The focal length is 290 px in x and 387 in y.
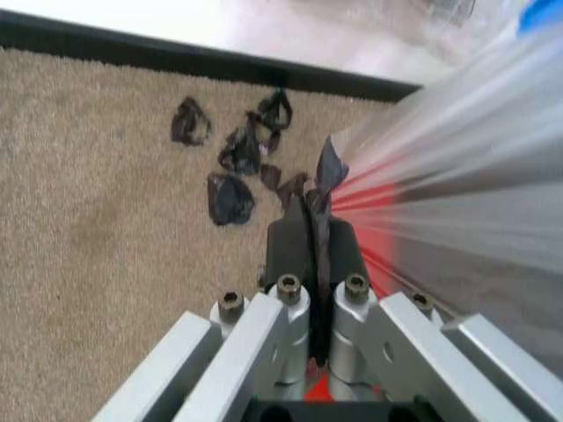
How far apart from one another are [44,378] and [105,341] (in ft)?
0.205

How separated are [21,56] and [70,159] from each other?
126 millimetres

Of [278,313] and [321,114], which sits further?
[321,114]

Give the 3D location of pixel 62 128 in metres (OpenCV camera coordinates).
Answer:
(-0.292, -0.084, 0.385)

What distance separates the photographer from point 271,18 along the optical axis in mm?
407

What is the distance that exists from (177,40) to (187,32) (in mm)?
19

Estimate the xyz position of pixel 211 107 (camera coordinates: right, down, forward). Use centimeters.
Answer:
(-11.3, -13.0, 47.8)

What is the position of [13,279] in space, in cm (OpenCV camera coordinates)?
(-30.9, 5.9, 33.1)

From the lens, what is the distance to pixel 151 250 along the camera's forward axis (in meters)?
0.394

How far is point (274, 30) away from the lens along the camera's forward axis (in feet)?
1.398

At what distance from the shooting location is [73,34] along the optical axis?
1.256 ft

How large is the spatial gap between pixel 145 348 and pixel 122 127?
0.236 metres

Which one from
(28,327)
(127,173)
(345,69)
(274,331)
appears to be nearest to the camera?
(274,331)

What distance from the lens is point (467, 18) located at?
350 millimetres

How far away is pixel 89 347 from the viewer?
34.4cm

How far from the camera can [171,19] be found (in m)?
0.387

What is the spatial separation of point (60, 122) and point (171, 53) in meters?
0.166

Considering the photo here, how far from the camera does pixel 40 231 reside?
35.0 centimetres

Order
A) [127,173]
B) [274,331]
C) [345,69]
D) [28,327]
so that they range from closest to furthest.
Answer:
[274,331] < [28,327] < [127,173] < [345,69]

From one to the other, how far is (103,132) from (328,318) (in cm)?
41.9

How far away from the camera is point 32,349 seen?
324 millimetres

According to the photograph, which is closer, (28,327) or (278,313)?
(278,313)

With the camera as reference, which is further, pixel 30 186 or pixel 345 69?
pixel 345 69
